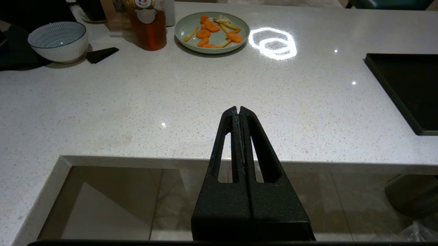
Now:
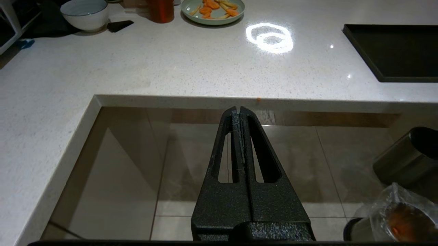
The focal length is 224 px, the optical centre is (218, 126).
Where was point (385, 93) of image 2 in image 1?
[426, 152]
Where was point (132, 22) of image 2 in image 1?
[116, 49]
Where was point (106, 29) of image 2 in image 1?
[85, 59]
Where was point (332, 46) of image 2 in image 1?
[353, 82]
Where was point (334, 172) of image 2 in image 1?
[343, 197]
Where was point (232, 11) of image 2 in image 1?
[234, 35]
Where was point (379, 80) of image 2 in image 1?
[416, 133]
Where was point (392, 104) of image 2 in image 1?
[435, 167]
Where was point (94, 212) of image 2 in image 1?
out of view
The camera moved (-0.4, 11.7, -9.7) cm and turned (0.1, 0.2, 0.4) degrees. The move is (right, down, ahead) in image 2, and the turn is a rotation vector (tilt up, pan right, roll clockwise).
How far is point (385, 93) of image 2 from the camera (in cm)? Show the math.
Same point in image 1: (426, 152)
Lens distortion: small
Without the rotation = (426, 152) rotated by (-0.1, -0.2, -0.4) degrees = (425, 151)
Disparity in y = 151 - 93 = 58 px
Pixels from centre = 151 - 126 = 25 px
Depth = (focal length * move down - pixels from centre * move ahead) / disparity = (224 * 11.7 - 25 * (-9.7)) / 58 = (2620.8 - (-242.5)) / 58 = 2863.3 / 58 = 49.4 cm
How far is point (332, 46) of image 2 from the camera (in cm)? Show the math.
Same point in image 1: (353, 82)
Lens distortion: small
Without the rotation = (353, 82) rotated by (-0.1, -0.2, -0.4) degrees = (352, 82)
Disparity in y = 82 - 46 = 36 px
Pixels from centre = 82 - 126 = -44 px
Depth = (focal length * move down - pixels from centre * move ahead) / disparity = (224 * 11.7 - (-44) * (-9.7)) / 36 = (2620.8 - 426.8) / 36 = 2194 / 36 = 60.9 cm
